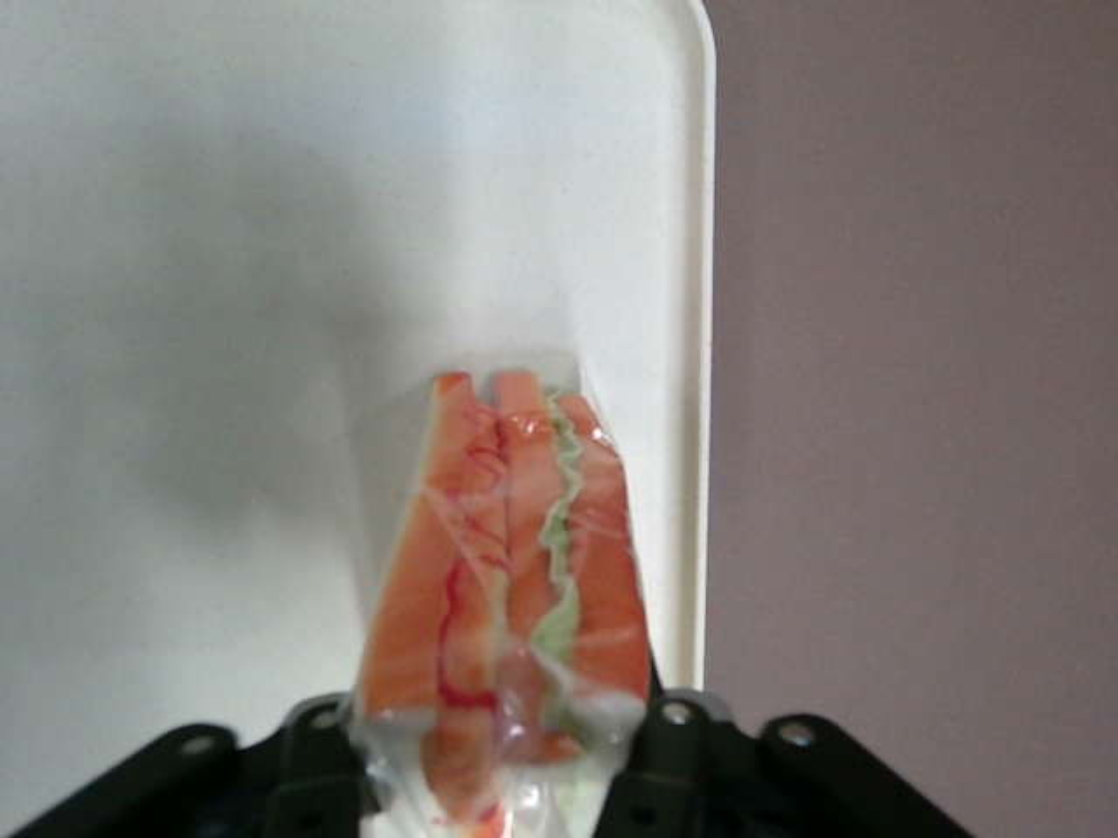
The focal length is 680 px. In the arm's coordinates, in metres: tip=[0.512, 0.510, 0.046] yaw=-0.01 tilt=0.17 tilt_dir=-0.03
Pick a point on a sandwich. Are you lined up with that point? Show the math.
Sandwich: pixel (507, 578)
Where the gripper would land: (524, 650)
Gap right in the picture ≈ -0.004 m
Gap up in the picture ≈ 0.022 m
Picture right, in the arm's axes = (cos(yaw), sin(yaw)) = (cos(-0.01), sin(-0.01)) = (1.000, -0.010)
Picture up, in the arm's axes = (-sin(yaw), cos(yaw)) = (0.010, 1.000)
Move = gap right × picture right + gap up × picture up = -0.004 × (1.000, -0.010) + 0.022 × (0.010, 1.000) = (-0.004, 0.022) m
Target = tip + move = (0.512, 0.510) + (-0.004, 0.022) = (0.508, 0.532) m
Length of the move = √((-0.004)² + 0.022²) = 0.022 m
Lined up (within 0.02 m)? 0.022 ≥ 0.02, so no
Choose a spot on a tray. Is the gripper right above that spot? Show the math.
Tray: pixel (210, 261)
Where the gripper would land: (524, 650)
Gap right in the picture ≈ -0.077 m
Gap up in the picture ≈ 0.094 m
Picture right, in the arm's axes = (cos(yaw), sin(yaw)) = (cos(-0.01), sin(-0.01)) = (1.000, -0.010)
Picture up, in the arm's axes = (-sin(yaw), cos(yaw)) = (0.010, 1.000)
Move = gap right × picture right + gap up × picture up = -0.077 × (1.000, -0.010) + 0.094 × (0.010, 1.000) = (-0.076, 0.095) m
Target = tip + move = (0.512, 0.510) + (-0.076, 0.095) = (0.436, 0.605) m
Length of the move = √((-0.076)² + 0.095²) = 0.122 m
Lined up (within 0.02 m)? 0.122 ≥ 0.02, so no
